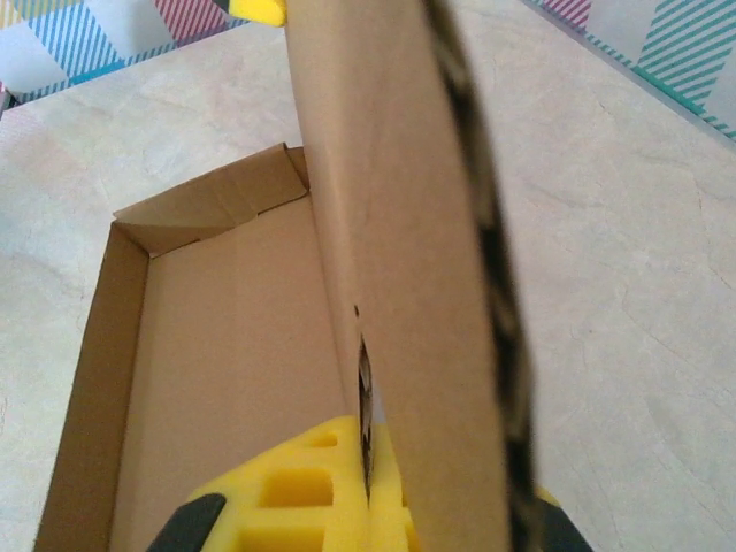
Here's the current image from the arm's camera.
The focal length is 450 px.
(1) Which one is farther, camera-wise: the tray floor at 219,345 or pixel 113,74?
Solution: The more distant is pixel 113,74.
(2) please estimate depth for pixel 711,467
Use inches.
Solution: The camera is 9.4 inches from pixel 711,467.
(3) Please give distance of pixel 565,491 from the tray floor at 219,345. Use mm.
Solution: Around 242 millimetres.
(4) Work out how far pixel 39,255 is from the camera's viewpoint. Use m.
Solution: That's 0.446 metres.
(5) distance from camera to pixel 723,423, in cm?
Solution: Approximately 25.0 centimetres.
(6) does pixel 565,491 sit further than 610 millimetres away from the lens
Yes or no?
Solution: no
